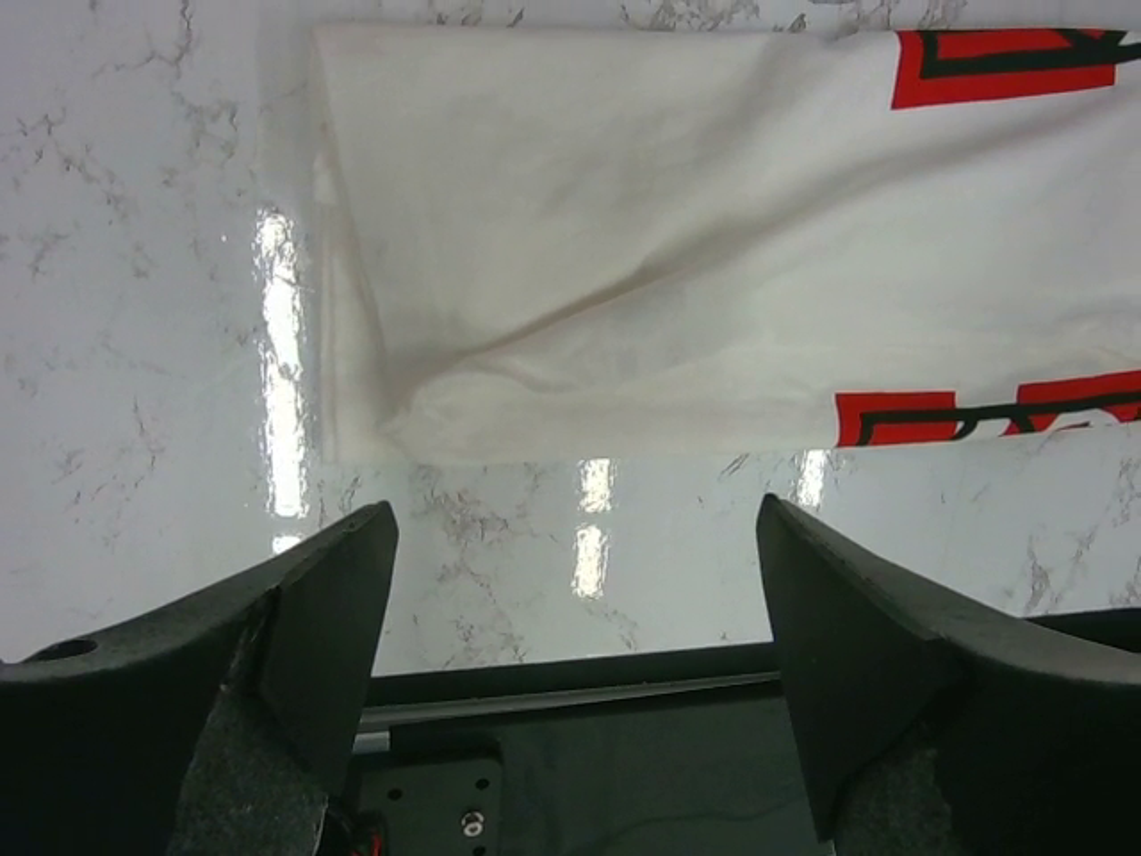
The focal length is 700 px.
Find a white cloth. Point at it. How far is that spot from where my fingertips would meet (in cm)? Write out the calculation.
Where the fingertips would meet: pixel (572, 518), depth ~ 14.9 cm
White cloth: pixel (603, 241), depth ~ 28.3 cm
Forward = object depth - fingertip depth = 28.3 - 14.9 = 13.4 cm
Right of the fingertips ~ 1.1 cm
Down from the fingertips ~ -9.5 cm
Total distance = sqrt(forward**2 + right**2 + down**2) = sqrt(13.4**2 + 1.1**2 + (-9.5)**2) = 16.5 cm
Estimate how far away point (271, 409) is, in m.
0.269
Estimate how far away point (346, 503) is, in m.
0.287
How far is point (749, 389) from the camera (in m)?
0.318
